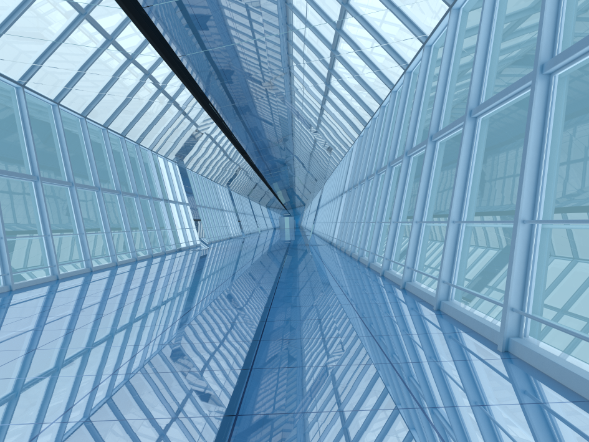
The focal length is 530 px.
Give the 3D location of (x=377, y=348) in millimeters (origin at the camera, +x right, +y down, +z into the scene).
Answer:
(667, 977, 4746)

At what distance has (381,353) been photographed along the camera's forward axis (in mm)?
4595

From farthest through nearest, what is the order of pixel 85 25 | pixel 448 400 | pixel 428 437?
1. pixel 85 25
2. pixel 448 400
3. pixel 428 437

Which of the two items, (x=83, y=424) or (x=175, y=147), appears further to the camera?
(x=175, y=147)

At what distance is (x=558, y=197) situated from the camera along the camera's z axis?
3100cm

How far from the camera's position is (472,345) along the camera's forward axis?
474 cm

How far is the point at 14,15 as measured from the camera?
22.4 ft

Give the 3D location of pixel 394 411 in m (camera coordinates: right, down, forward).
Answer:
(0.54, 0.98, 3.28)

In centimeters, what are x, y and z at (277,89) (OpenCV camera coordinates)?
(-37, -283, 1141)

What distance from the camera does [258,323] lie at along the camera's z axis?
6.11m

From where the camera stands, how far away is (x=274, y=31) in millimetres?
7722

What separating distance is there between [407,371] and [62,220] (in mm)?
31116

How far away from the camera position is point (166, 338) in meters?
5.49

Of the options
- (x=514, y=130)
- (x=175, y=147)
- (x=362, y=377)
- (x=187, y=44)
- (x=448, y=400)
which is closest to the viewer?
(x=448, y=400)

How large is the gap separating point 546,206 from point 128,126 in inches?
917

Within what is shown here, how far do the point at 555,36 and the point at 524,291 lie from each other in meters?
2.19

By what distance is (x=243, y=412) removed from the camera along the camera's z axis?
11.0 feet

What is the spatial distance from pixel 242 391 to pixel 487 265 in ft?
75.9

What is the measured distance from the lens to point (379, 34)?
9118 mm

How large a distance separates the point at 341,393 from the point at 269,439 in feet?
2.59

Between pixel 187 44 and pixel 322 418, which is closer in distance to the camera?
pixel 322 418

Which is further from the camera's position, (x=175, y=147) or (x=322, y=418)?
(x=175, y=147)

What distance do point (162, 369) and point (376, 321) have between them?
238 centimetres
